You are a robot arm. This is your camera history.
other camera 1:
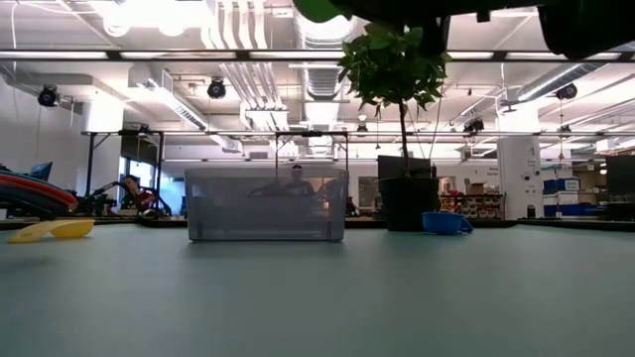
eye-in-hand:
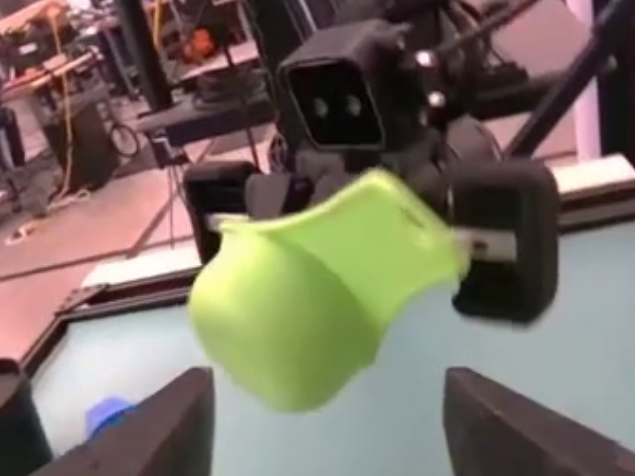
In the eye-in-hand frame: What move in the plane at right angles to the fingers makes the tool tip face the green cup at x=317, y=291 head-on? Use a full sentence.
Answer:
Lining the jaws up with the green cup at x=317, y=291 requires a translation of 0 millimeters left and 6 millimeters up.
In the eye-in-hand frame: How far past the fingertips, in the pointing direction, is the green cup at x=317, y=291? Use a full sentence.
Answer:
The forward offset of the green cup at x=317, y=291 from the gripper's fingertips along the approach axis is 36 millimeters.
